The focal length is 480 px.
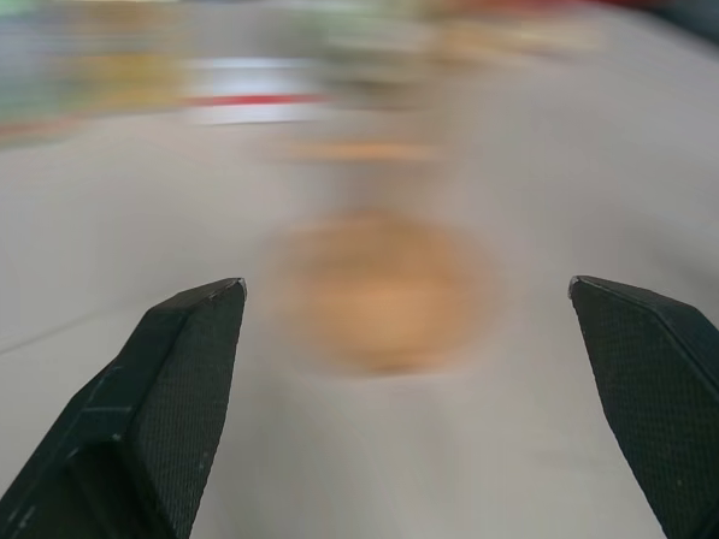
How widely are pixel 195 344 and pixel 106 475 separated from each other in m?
0.02

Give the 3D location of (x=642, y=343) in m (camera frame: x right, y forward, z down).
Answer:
(0.045, 0.074, 0.012)

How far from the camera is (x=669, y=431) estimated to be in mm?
68

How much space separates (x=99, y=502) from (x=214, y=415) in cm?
2.6

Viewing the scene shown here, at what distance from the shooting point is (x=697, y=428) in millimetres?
62

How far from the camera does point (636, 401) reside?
76 mm

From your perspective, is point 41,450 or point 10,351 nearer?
point 41,450

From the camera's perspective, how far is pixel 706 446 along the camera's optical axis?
61mm

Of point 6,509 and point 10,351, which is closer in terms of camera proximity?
point 6,509

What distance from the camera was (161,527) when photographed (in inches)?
2.56

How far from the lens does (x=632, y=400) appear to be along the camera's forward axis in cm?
7.7

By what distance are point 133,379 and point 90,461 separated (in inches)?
0.42

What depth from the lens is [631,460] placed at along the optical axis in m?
0.08

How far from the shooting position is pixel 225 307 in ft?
0.29

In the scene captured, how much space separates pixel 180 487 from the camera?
6.8cm

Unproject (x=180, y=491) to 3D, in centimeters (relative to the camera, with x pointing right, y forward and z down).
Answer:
(-2.6, 6.8, 3.2)

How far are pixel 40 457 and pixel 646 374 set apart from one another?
0.279 feet

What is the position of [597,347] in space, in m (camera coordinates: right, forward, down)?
(0.045, 0.089, 0.015)
